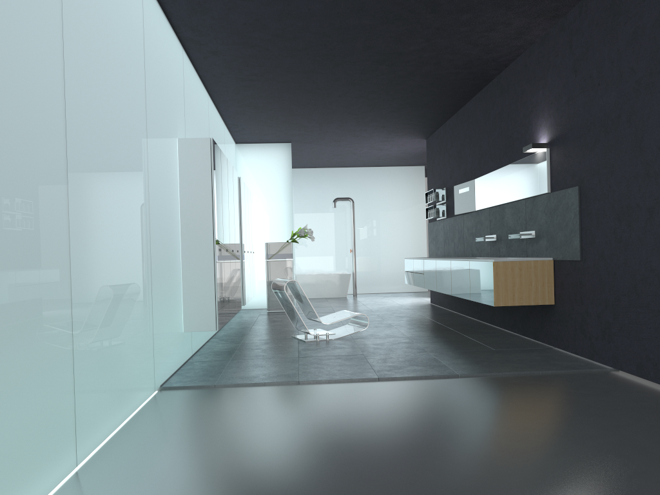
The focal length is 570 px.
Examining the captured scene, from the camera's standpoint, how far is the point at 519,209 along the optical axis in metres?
7.77

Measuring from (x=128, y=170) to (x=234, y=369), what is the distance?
2.50 m

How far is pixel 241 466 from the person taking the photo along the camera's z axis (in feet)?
10.9

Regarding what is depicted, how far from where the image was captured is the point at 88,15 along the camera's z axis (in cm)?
376

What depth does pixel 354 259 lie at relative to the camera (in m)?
16.2

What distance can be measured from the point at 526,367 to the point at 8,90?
5.03m

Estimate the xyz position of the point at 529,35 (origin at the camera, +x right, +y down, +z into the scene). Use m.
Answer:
(2.42, -2.72, 6.94)

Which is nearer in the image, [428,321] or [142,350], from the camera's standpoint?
[142,350]

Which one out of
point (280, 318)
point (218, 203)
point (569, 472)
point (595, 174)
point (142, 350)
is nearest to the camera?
point (569, 472)

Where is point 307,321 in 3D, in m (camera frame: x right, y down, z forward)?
(-0.40, 1.11, 10.39)

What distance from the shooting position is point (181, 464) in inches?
133

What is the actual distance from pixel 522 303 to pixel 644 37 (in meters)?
3.08

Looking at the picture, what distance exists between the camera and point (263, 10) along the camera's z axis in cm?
602

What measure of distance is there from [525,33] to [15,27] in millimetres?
5856

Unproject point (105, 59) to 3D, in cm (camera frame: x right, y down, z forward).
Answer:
(-160, -143, 407)

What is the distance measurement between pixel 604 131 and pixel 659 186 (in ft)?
3.44

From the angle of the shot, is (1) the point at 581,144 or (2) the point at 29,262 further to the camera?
(1) the point at 581,144

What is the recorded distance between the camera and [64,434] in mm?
3190

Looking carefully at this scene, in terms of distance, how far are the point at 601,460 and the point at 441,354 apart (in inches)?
135

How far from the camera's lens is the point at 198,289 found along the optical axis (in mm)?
6537

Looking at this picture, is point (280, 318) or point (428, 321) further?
point (280, 318)

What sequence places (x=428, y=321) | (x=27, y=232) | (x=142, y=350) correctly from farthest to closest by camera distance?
1. (x=428, y=321)
2. (x=142, y=350)
3. (x=27, y=232)

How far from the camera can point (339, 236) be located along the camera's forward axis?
55.7 feet
